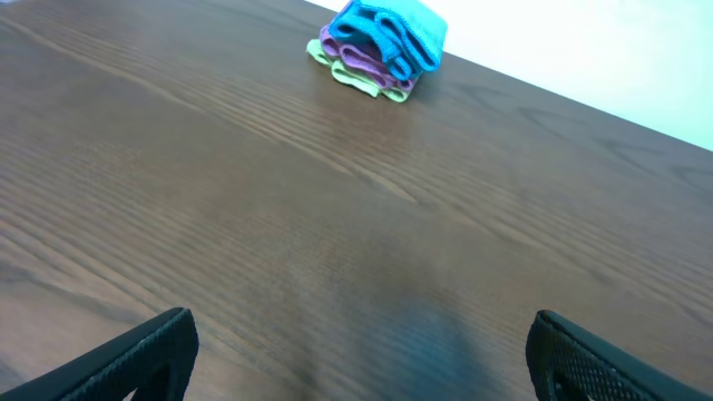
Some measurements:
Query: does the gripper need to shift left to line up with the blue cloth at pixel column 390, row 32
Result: No.
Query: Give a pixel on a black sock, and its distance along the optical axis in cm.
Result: Not found.
